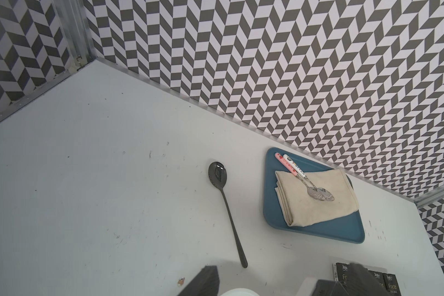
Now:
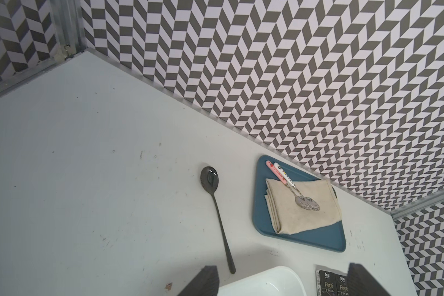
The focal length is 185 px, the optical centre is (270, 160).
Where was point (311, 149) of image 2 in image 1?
[322, 137]
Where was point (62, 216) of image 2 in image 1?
[79, 215]
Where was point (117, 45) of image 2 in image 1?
[123, 51]
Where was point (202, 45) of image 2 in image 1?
[201, 40]
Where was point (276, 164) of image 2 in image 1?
[285, 156]
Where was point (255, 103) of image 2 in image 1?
[260, 94]
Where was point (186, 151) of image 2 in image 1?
[194, 148]
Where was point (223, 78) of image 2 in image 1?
[225, 71]
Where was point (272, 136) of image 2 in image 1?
[281, 128]
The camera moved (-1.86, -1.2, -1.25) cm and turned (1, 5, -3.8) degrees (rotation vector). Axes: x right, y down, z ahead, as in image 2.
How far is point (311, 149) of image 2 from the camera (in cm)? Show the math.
In image 1: (322, 137)
Lens distortion: small
Without the rotation = (322, 137) rotated by (-1, -5, 3.8) degrees = (306, 144)
Disparity in x = 306 - 311 = -5 px, too small to triangulate
Depth ~ 61.5 cm
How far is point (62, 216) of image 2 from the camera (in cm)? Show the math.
In image 1: (79, 215)
Lens distortion: small, but non-square pixels can throw off triangulation
Depth ~ 26.6 cm
